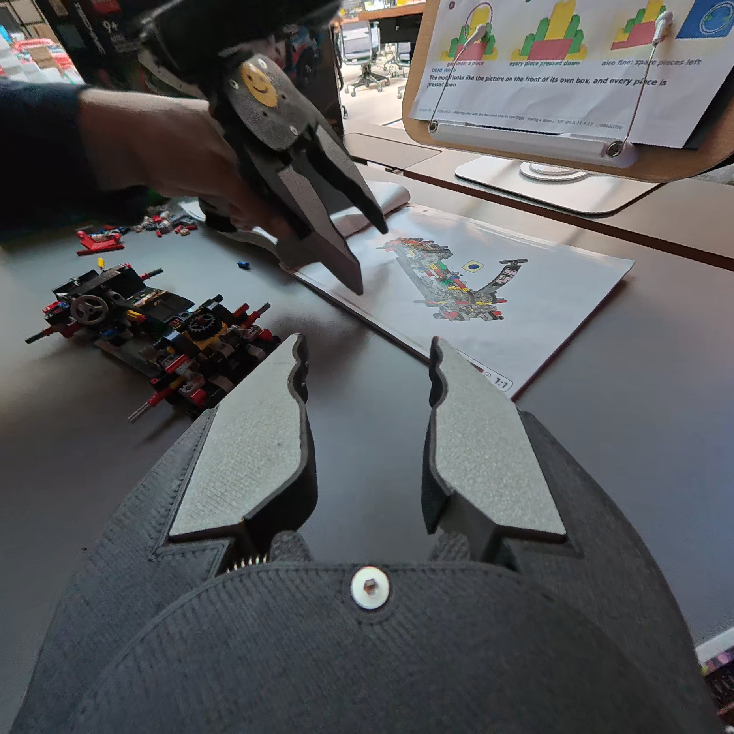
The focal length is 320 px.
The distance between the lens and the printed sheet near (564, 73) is 29.1 cm.
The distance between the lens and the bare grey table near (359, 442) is 19.8 cm.
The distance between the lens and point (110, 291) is 27.7 cm.
